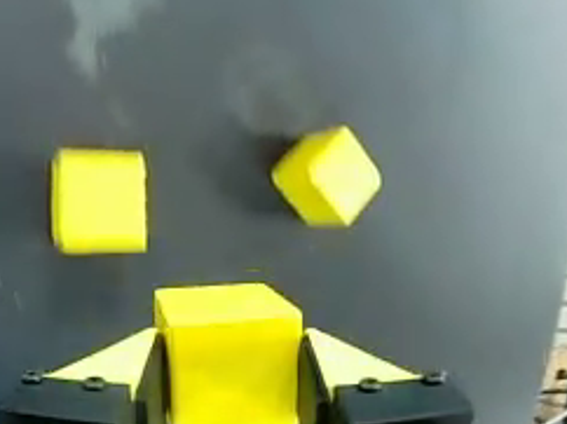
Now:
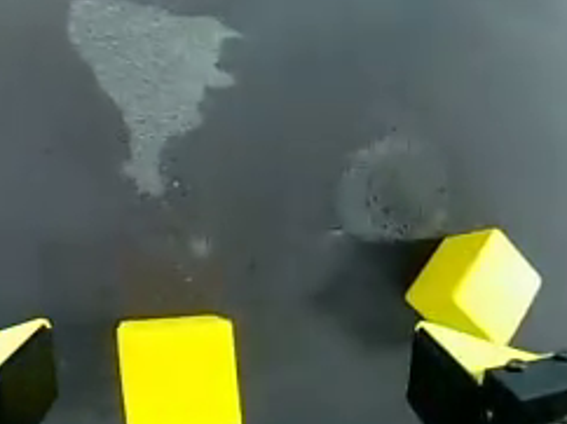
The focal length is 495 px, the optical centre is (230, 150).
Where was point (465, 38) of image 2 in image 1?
out of view
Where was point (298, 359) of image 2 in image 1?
[187, 213]
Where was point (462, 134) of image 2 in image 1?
[331, 64]
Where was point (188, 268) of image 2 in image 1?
[109, 128]
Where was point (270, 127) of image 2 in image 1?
[182, 32]
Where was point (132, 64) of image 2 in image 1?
out of view
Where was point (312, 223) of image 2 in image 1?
[206, 108]
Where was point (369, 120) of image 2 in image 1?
[258, 39]
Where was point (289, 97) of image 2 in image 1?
[199, 12]
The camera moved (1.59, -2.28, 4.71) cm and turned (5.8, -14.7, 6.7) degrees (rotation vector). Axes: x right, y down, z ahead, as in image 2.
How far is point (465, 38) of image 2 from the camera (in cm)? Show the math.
Match in image 1: out of view, so can't triangulate
Depth ≈ 19.9 cm
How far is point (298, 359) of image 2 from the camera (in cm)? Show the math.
Match in image 1: (187, 213)
Lens distortion: too large to triangulate
Depth ≈ 15.0 cm
